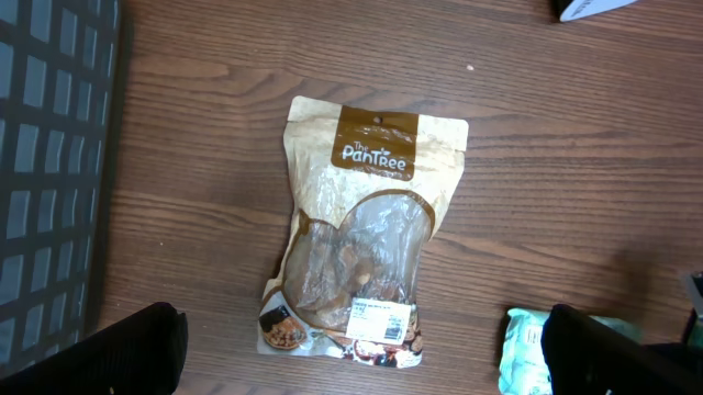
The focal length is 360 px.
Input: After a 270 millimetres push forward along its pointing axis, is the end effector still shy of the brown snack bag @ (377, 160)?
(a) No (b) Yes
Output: (a) No
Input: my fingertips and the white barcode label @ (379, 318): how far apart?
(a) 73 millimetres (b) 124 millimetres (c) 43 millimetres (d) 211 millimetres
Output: (d) 211 millimetres
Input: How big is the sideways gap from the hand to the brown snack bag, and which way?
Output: right 18 millimetres
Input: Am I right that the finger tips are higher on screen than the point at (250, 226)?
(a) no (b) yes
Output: (a) no
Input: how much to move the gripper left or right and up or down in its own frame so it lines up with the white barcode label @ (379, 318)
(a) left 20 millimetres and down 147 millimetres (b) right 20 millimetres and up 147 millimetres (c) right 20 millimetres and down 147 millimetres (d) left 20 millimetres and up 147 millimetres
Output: (c) right 20 millimetres and down 147 millimetres
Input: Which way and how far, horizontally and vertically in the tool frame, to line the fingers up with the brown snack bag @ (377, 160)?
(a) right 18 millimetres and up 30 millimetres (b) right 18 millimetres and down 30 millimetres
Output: (b) right 18 millimetres and down 30 millimetres
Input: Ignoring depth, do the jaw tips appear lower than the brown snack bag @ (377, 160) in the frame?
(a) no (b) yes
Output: (b) yes
